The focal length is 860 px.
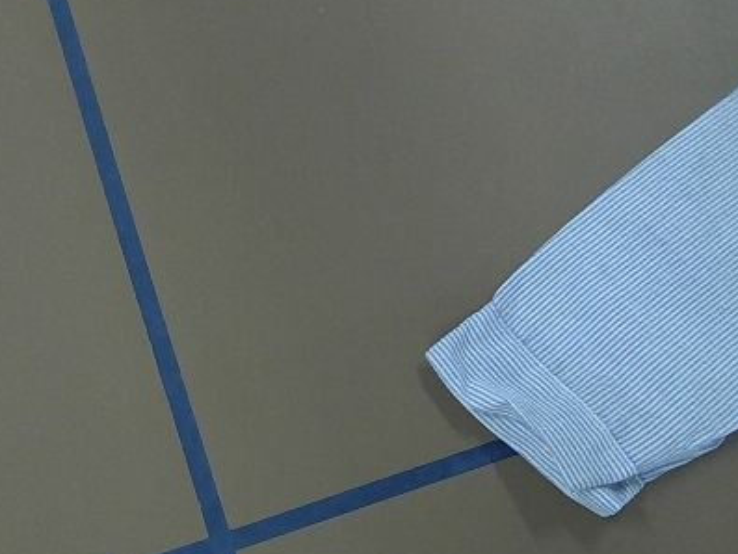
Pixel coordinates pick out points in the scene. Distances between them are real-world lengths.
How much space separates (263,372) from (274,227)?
0.073 metres

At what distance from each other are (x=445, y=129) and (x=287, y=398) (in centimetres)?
15.9

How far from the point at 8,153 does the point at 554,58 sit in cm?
28.4

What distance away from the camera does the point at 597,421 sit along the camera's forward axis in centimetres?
39.9

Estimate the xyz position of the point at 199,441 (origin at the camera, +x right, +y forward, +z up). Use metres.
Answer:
(-0.081, 0.408, -0.079)

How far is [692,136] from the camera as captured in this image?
452 mm

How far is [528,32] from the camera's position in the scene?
465 millimetres

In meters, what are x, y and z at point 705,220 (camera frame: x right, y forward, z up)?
(0.168, 0.441, 0.028)

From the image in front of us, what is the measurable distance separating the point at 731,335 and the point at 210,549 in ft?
0.889

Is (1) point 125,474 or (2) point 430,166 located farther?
(2) point 430,166

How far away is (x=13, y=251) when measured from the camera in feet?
1.406

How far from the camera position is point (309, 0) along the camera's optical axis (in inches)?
18.36

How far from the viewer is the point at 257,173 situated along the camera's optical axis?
442 millimetres

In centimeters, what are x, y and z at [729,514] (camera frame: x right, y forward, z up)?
(17.1, 40.7, -11.2)

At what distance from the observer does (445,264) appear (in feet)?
1.420

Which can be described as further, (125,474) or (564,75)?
(564,75)

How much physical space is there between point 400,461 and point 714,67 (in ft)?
0.857

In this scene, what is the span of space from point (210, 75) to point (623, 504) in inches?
11.60

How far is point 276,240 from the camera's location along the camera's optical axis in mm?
434

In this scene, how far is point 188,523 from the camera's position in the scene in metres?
0.399

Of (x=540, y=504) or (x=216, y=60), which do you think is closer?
(x=540, y=504)
